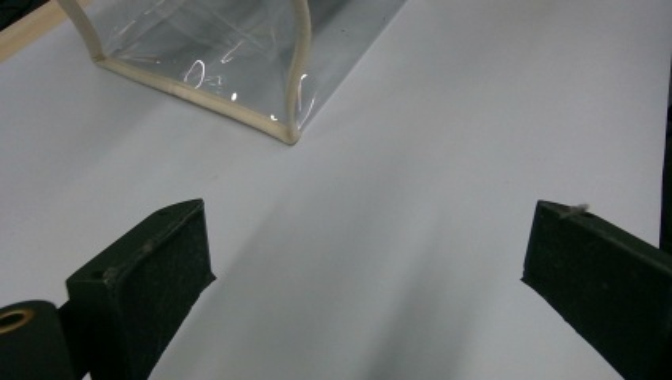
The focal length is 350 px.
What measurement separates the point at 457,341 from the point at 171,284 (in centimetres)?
14.8

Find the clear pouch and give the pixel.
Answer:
[197, 48]

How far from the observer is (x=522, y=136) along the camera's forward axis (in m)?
0.236

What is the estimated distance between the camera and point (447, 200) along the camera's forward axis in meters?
0.214

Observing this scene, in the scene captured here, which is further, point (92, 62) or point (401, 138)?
point (92, 62)

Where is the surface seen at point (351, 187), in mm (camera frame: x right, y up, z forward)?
(10, 2, 222)

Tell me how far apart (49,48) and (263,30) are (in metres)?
0.197

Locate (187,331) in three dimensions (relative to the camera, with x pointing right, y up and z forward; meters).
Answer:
(-0.078, -0.074, 0.179)

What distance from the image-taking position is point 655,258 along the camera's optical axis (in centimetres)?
6.2

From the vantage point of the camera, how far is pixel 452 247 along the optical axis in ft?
0.650

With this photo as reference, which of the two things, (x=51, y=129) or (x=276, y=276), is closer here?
(x=276, y=276)

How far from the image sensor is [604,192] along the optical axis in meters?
0.210

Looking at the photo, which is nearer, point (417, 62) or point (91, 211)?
point (91, 211)

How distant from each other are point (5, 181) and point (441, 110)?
1.016 feet

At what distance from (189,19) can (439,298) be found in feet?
1.059

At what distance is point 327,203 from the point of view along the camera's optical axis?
21.7cm

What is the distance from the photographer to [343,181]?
225 mm

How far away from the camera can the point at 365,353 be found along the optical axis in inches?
6.73
